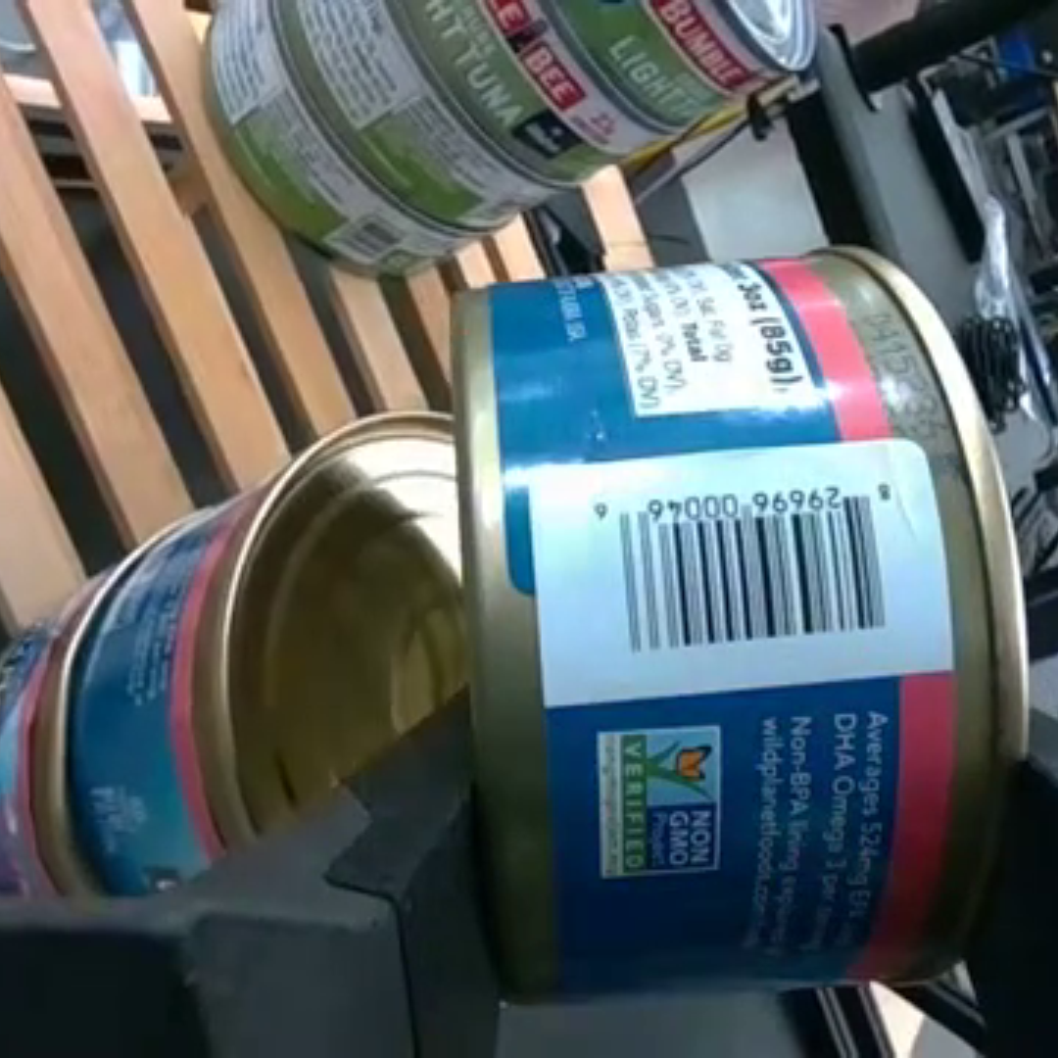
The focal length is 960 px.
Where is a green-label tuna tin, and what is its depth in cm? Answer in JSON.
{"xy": [683, 54], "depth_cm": 19.7}
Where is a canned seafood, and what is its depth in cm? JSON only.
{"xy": [553, 116], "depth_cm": 20.9}
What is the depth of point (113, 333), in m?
0.196
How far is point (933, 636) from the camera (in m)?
0.075
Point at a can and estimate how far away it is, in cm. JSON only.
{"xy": [747, 615], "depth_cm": 7.4}
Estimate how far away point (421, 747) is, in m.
0.080
